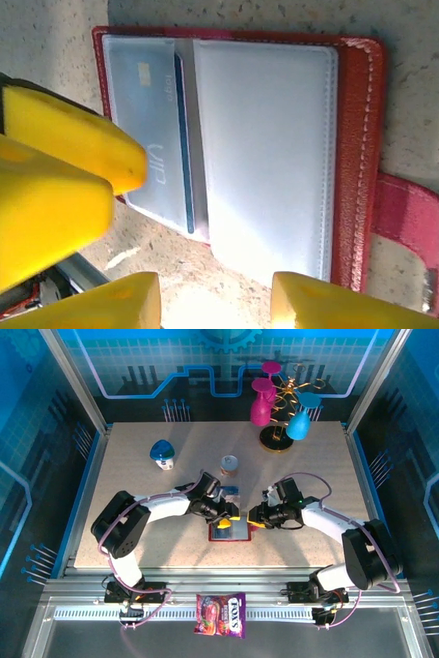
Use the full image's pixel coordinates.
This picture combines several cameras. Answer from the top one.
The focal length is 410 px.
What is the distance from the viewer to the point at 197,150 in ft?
0.572

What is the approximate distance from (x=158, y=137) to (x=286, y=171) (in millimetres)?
74

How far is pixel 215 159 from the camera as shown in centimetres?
16.6

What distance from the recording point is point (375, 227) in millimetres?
130

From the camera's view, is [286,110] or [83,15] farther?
[83,15]

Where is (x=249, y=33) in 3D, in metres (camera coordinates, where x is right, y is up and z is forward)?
(0.011, 0.047, 0.143)

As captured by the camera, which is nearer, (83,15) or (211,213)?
(211,213)

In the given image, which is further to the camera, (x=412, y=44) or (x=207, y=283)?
(x=207, y=283)

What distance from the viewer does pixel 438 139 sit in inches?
4.36

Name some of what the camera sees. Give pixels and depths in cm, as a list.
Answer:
- blue-and-white card [148,132]: 19.6 cm

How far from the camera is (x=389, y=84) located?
11.5cm

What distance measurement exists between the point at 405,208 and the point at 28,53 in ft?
0.946

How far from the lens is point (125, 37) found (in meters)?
0.186

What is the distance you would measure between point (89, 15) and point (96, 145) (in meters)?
0.103

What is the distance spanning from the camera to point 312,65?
122mm

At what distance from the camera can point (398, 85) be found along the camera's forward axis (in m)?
0.113

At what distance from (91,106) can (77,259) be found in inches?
6.95

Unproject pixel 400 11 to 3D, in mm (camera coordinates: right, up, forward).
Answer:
(48, 41, 107)
